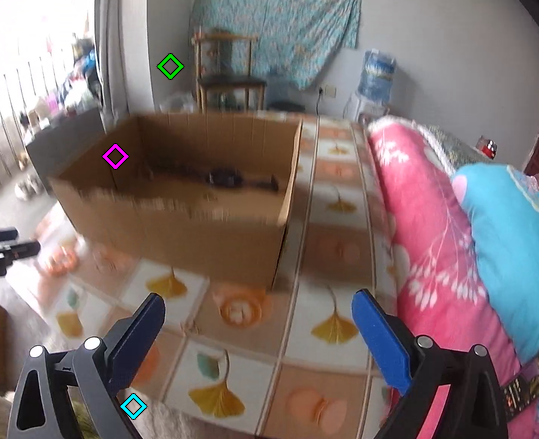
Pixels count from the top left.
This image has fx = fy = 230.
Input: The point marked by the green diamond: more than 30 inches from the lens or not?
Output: Yes.
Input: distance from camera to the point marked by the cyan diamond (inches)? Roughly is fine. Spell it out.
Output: Six inches.
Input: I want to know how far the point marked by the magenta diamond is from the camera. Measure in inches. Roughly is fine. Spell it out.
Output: Thirteen inches.
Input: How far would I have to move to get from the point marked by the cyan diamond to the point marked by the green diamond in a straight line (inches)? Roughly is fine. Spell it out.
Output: Eighty inches.
